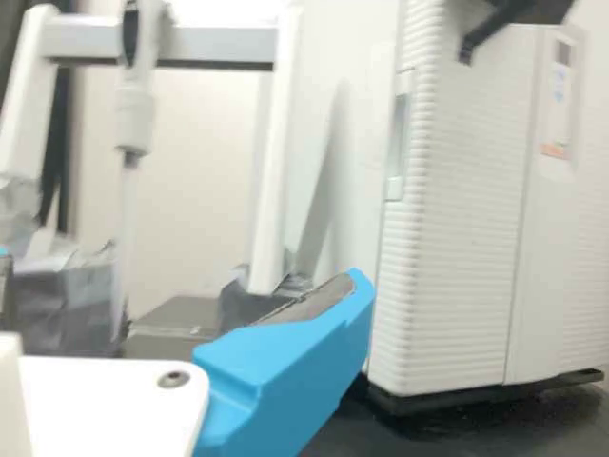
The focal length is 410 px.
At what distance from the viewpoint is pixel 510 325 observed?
390 mm

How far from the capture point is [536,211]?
39.3cm

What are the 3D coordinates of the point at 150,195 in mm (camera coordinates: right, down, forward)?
(-484, -100, 1279)

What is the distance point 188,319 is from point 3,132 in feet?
1.320

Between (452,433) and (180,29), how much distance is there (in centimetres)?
45.5

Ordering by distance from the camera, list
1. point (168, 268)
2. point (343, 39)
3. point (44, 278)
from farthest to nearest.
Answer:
point (168, 268) → point (343, 39) → point (44, 278)

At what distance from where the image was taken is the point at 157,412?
0.061 meters

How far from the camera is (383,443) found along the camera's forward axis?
34.5cm

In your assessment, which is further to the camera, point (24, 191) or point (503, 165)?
point (24, 191)

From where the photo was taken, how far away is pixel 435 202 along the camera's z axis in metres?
0.346

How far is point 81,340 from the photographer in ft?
1.386

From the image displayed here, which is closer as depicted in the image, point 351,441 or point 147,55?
point 351,441

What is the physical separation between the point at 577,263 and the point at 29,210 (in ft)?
1.831

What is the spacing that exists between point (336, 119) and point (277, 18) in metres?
0.114

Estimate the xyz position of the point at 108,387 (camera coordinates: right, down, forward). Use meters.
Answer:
(-0.031, 0.025, 0.065)

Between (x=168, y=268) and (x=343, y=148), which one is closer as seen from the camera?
(x=343, y=148)

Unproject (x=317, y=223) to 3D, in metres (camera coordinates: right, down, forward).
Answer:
(0.010, -0.006, 0.470)

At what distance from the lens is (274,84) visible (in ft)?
1.272

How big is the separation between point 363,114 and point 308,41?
0.594ft

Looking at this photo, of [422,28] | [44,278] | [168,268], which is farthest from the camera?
[168,268]

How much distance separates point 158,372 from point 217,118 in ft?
4.154

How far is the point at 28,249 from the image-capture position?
426 mm

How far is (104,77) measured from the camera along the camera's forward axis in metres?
1.290
